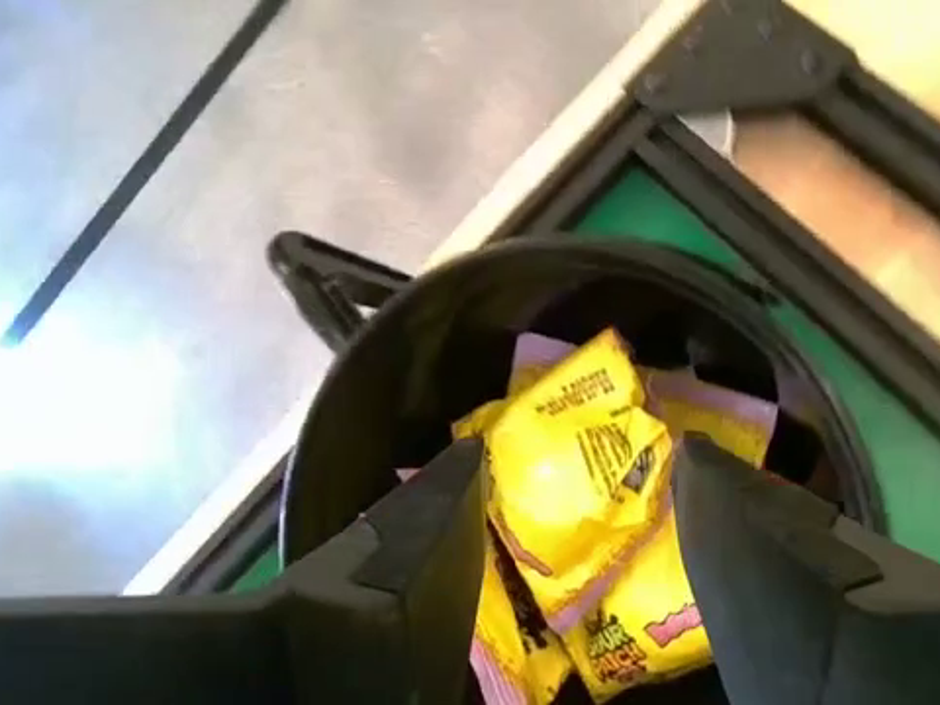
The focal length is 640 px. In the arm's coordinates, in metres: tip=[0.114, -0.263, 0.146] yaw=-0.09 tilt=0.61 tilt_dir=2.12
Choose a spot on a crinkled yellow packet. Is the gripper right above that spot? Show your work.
Crinkled yellow packet: pixel (578, 443)
Where the gripper would land: (658, 451)
Offset right in the picture: about -0.022 m
Offset up in the picture: about 0.001 m
Picture right, in the arm's axes = (cos(yaw), sin(yaw)) = (cos(-0.09), sin(-0.09)) = (0.996, -0.090)
Picture up, in the arm's axes = (-sin(yaw), cos(yaw)) = (0.090, 0.996)
Move = offset right * picture right + offset up * picture up = -0.022 * (0.996, -0.090) + 0.001 * (0.090, 0.996) = (-0.022, 0.003) m
Target = tip + move = (0.114, -0.263) + (-0.022, 0.003) = (0.092, -0.260) m
Distance to move = sqrt((-0.022)^2 + 0.003^2) = 0.022 m
Lined up (within 0.02 m)? 0.022 >= 0.02, so no
